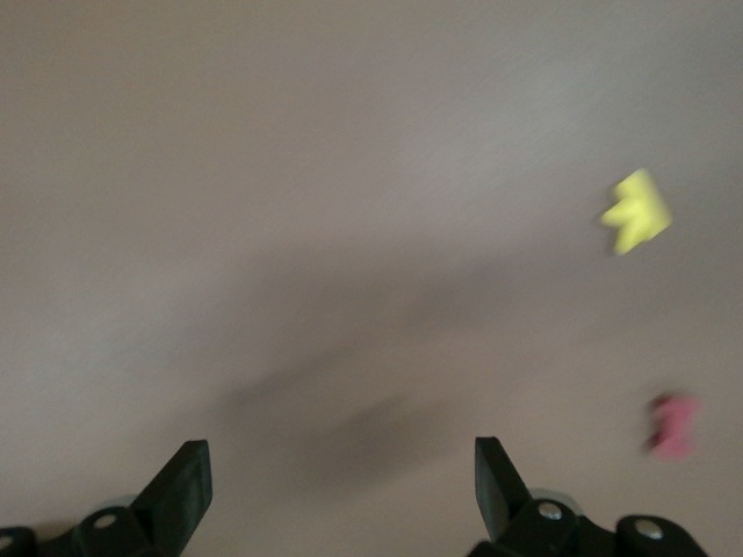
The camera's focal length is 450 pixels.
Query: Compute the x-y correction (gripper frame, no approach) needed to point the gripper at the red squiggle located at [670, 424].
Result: It's 17.6 cm to the right and 2.9 cm down in the gripper's frame.
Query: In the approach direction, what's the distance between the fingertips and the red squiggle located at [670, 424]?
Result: About 7.8 cm along the axis.
